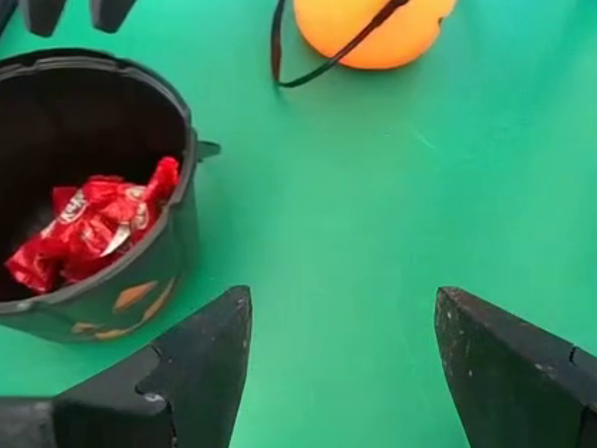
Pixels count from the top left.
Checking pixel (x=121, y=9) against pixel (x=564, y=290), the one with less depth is pixel (x=121, y=9).
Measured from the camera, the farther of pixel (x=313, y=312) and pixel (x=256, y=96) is pixel (x=256, y=96).
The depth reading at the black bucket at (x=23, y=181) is 34.8 centimeters.
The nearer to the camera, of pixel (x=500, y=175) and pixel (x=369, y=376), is pixel (x=369, y=376).
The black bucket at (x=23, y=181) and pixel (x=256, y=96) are 22.3 centimeters apart.
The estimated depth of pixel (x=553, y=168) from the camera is 43.9 centimeters.
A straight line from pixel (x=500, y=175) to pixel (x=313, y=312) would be 21.8 centimeters long.
